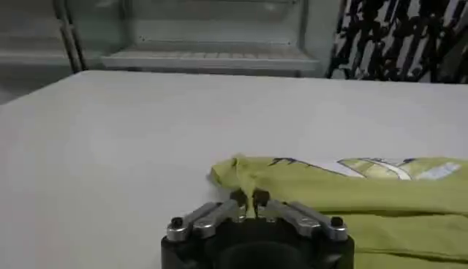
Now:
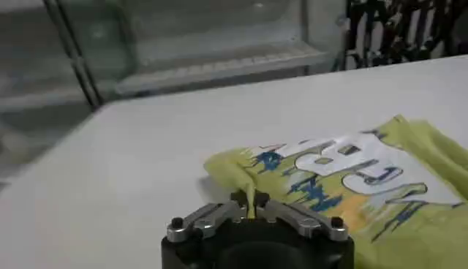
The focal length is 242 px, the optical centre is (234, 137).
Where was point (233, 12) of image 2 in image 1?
[235, 6]
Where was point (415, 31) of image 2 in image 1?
[405, 57]
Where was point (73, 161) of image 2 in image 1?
[28, 119]
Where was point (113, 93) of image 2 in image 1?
[100, 65]
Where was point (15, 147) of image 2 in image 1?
out of view
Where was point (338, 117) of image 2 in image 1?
[295, 119]
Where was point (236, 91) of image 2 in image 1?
[212, 80]
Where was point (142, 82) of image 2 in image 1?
[131, 59]
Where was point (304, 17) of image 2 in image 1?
[303, 23]
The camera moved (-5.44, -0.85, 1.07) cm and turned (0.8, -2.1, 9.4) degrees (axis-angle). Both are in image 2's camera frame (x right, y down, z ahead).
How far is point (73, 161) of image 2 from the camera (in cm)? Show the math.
In image 1: (28, 119)
Lens distortion: small
Corrected for the turn = (28, 119) rotated by (-0.8, 2.1, -9.4) degrees = (43, 155)
Shift in x = 43 - 73 = -30 px
Pixels from centre = 43 - 234 = -191 px
Depth = (focal length * move right - pixels from centre * move ahead) / shift = (242 * (-5.44) - (-191) * 1.07) / (-30) = (-1316.48 - (-204.37)) / (-30) = -1112.11 / (-30) = 37.1 cm
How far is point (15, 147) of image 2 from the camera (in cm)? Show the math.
In image 1: out of view, so can't triangulate
Depth: about 147.1 cm
